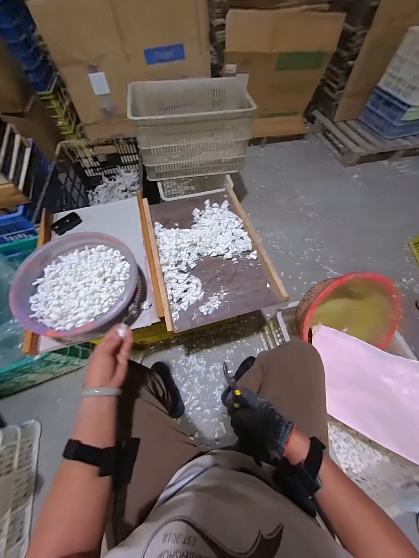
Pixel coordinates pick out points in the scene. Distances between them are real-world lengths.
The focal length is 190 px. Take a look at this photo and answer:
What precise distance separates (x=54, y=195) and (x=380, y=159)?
2.532 metres

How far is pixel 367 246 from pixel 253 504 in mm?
1594

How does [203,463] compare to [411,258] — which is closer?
[203,463]

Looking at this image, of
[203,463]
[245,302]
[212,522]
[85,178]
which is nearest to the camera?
[212,522]

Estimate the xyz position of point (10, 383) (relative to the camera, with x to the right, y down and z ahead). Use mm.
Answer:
(-788, 416, 770)

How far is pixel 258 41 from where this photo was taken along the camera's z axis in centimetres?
125.7

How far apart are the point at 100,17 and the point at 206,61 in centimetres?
67.5

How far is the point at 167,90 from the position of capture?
1.087 meters

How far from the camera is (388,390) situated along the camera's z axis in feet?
2.116

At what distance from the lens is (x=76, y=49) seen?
3.723ft

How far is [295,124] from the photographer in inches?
68.24

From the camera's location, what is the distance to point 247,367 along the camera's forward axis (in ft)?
2.820

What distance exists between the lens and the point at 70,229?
788 mm

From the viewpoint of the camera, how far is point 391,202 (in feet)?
5.267

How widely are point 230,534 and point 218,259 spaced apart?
63.7cm

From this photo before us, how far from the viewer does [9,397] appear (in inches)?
34.54

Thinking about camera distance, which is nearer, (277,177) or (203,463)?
(203,463)

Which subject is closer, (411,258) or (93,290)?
(93,290)

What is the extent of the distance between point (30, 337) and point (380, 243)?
1.878 m

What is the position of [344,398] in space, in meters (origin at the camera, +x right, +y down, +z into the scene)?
(0.432, 0.384, 0.624)

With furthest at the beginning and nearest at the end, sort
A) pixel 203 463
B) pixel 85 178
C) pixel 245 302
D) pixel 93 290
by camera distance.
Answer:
pixel 85 178, pixel 245 302, pixel 93 290, pixel 203 463

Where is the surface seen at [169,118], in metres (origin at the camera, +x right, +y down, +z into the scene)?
(-0.186, -0.758, 0.914)

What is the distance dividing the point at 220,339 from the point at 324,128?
234.6 cm
